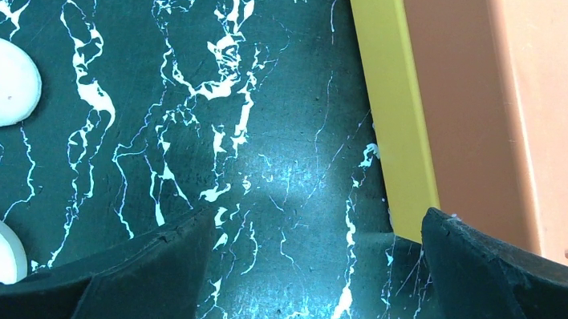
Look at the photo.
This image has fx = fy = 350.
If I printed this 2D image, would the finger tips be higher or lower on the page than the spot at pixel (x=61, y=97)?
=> Lower
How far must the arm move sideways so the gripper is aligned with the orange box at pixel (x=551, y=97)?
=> Right: 10.8 centimetres
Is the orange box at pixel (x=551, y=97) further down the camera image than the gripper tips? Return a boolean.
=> False
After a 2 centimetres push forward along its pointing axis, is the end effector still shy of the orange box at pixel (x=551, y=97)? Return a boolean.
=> True
